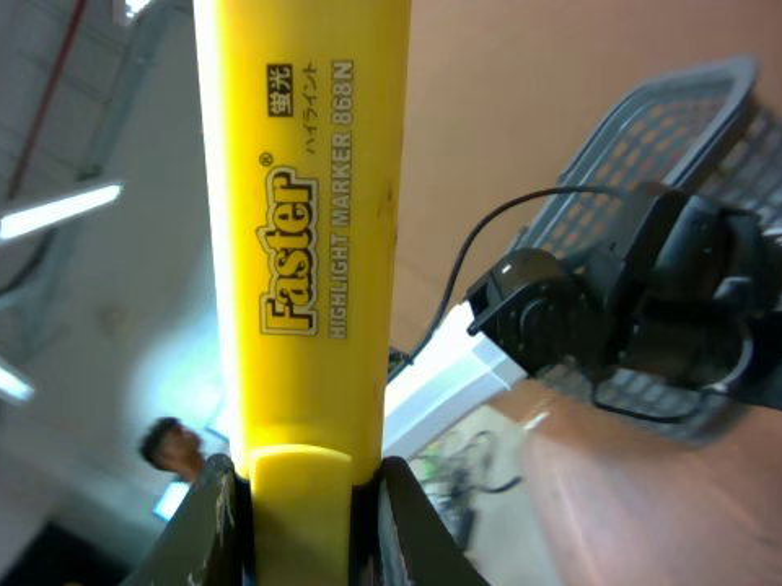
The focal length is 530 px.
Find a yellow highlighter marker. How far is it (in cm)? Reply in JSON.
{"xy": [300, 244], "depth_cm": 6.7}
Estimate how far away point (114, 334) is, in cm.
448.5
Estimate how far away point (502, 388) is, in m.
0.365
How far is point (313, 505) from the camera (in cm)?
8.1
